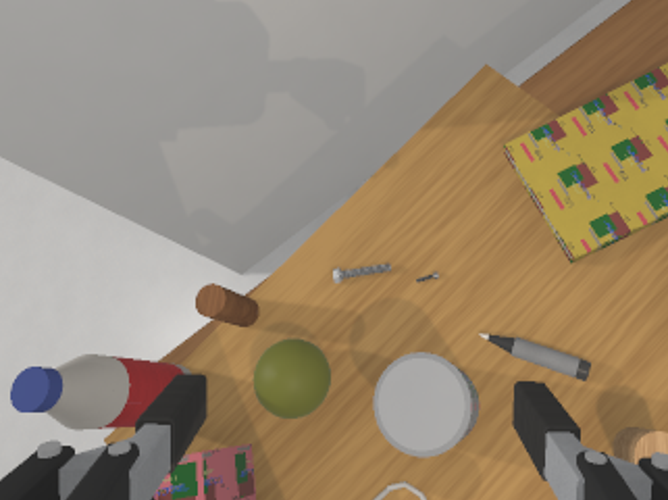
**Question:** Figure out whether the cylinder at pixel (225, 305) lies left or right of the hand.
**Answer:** Left.

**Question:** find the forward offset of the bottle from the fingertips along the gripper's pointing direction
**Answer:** Roughly 235 millimetres.

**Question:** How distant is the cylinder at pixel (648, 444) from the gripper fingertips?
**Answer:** Roughly 288 millimetres.

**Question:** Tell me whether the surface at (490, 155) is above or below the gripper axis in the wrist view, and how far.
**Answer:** Up 77 millimetres.

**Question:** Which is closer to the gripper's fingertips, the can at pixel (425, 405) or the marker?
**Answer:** The can.

